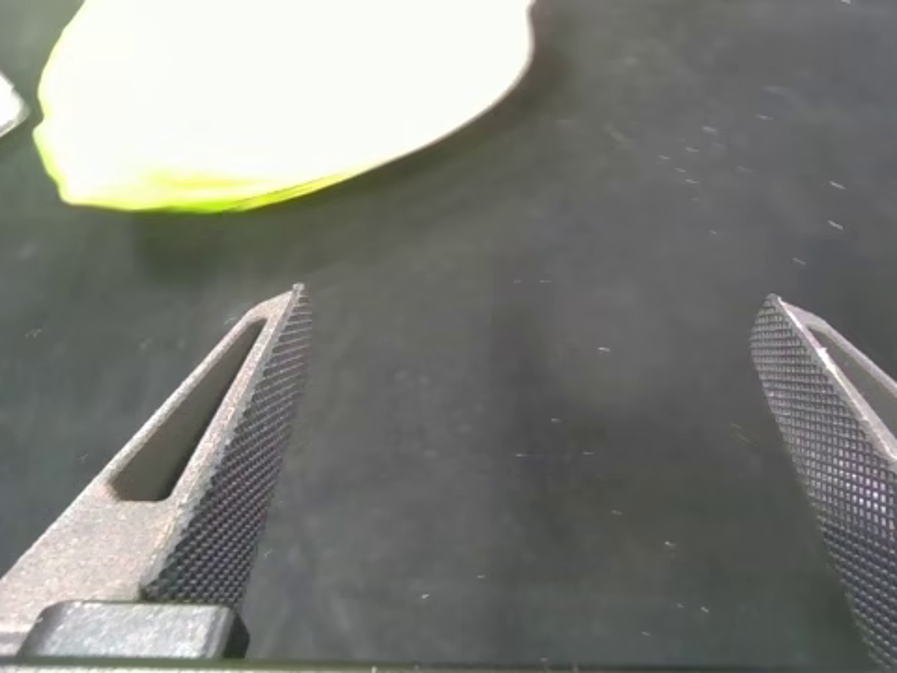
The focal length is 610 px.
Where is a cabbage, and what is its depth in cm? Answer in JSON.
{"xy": [268, 94], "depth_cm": 20.1}
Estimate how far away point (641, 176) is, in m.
0.237
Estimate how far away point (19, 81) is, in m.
0.252
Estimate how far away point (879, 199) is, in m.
0.234
